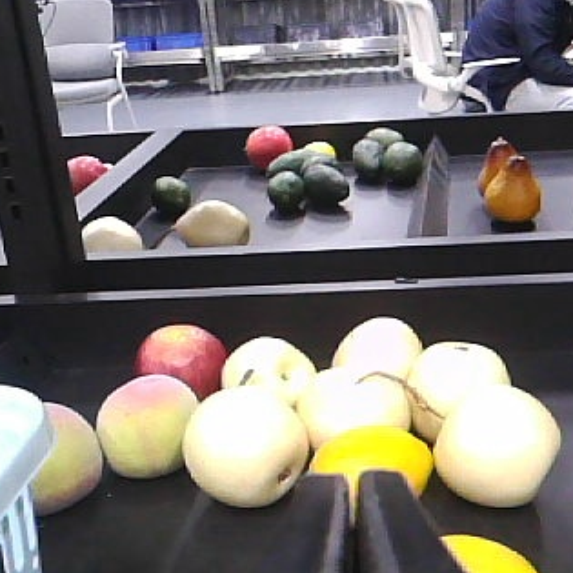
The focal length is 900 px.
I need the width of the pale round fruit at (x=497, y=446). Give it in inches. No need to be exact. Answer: 3 in.
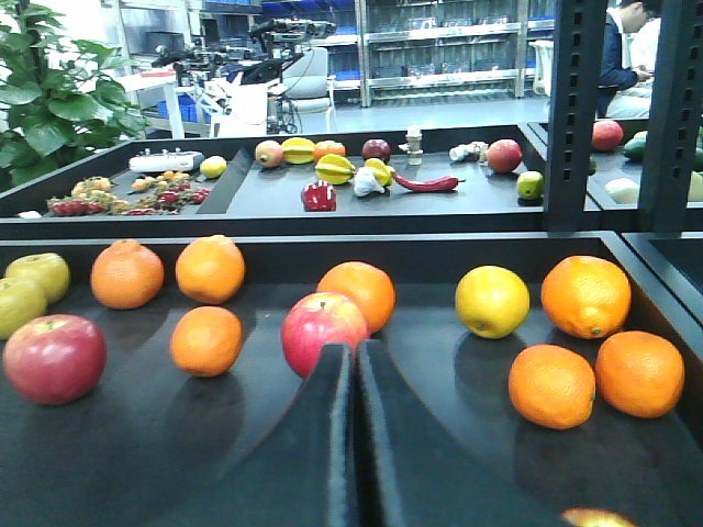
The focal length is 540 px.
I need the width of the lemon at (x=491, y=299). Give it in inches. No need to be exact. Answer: 3 in.
